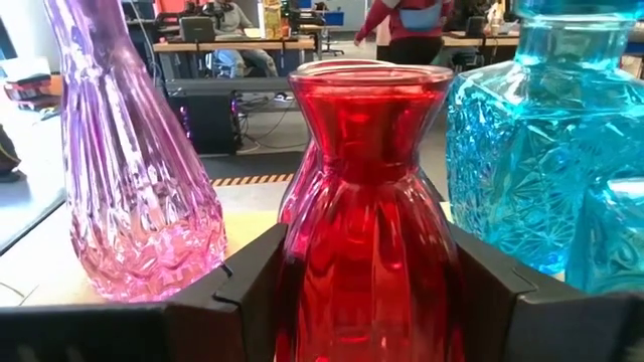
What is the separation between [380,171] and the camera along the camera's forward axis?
0.242ft

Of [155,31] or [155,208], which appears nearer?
[155,208]

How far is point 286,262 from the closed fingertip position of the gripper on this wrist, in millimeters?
33

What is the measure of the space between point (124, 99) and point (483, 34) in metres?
3.33

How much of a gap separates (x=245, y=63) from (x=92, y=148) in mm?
3439

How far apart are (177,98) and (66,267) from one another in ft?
8.95

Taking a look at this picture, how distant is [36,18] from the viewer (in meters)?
3.79

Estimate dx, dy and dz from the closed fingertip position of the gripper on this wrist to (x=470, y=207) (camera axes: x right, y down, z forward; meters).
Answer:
(0.058, -0.005, 0.049)

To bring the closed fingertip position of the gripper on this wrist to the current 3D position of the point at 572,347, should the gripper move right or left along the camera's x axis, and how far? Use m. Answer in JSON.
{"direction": "right", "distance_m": 0.028}

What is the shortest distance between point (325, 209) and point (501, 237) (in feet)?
0.36

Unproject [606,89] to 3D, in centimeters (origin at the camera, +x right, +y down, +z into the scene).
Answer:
(10.0, -3.2, 11.6)

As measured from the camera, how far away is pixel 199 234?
0.15 m

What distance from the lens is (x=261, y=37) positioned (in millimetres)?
2695

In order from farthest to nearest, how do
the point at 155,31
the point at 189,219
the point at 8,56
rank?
the point at 8,56 → the point at 155,31 → the point at 189,219

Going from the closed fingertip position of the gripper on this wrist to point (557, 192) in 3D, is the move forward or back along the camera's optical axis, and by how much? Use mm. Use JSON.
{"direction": "forward", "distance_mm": 21}

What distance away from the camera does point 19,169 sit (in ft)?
8.13

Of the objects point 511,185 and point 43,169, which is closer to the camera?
point 511,185

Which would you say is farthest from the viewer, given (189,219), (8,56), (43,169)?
(8,56)

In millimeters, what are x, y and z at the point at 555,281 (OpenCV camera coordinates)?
(46, 20, 65)

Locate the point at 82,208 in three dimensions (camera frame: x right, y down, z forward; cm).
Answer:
(-10.3, 1.2, 13.5)

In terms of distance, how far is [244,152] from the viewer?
2.76 m

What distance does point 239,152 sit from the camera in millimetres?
2761

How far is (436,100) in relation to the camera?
0.07 meters

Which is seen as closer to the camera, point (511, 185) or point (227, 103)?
point (511, 185)

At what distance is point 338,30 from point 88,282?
529.8 cm

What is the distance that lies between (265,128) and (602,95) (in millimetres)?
3209

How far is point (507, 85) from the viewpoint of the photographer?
0.428 ft
